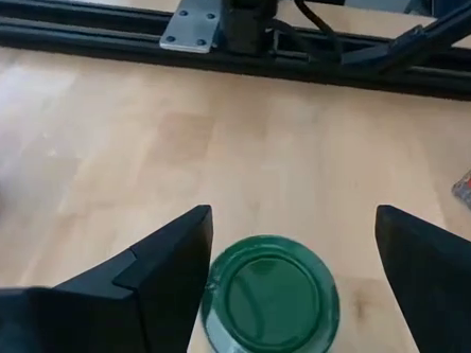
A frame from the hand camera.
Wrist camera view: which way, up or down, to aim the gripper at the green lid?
Down.
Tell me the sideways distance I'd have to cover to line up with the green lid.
Left: 0.8 cm.
